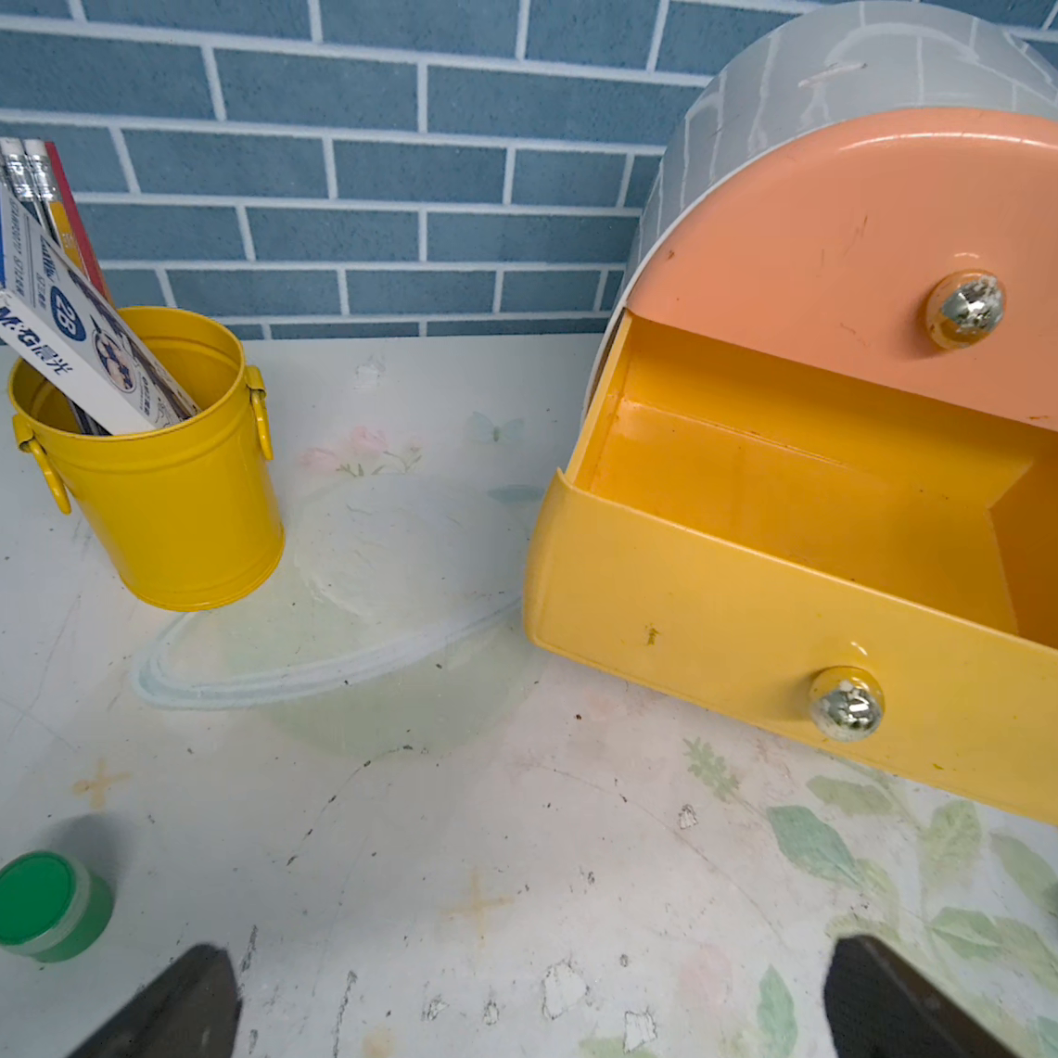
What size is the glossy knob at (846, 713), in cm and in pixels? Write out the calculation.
Real span: about 2.3 cm
Edges: (846, 667), (846, 743)
Apparent span = 743 - 667 = 76 px
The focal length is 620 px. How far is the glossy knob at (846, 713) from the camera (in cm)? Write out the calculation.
Depth = focal length * real span / apparent span = 620 * 2.3 / 76 = 18.8 cm
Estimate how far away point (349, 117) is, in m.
0.410
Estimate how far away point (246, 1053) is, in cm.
24.3
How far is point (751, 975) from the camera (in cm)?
28.5
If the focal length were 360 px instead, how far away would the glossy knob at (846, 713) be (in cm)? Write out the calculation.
Depth = focal length * real span / apparent span = 360 * 2.3 / 76 = 10.9 cm
